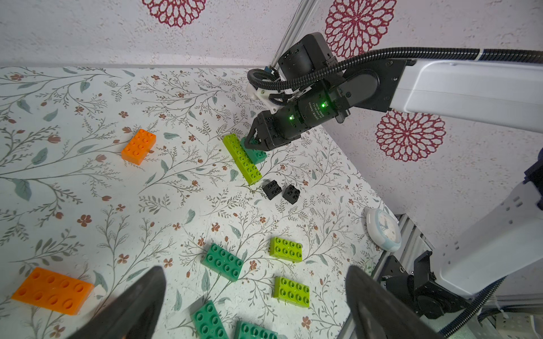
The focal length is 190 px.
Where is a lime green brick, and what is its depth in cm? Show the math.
Pixel: (291, 292)
Edges: (274, 286), (309, 297)
Apparent size = √((309 − 274)² + (297 − 286)²) = 37 px
Physical size ≈ 7.0 cm
Distance = focal length × physical size / apparent size = 190 × 7.0 / 37 = 35.9 cm
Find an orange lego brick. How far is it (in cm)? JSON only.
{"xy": [51, 291], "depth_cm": 22.2}
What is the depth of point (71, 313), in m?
0.220
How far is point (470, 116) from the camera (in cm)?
21.5
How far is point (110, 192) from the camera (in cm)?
31.7
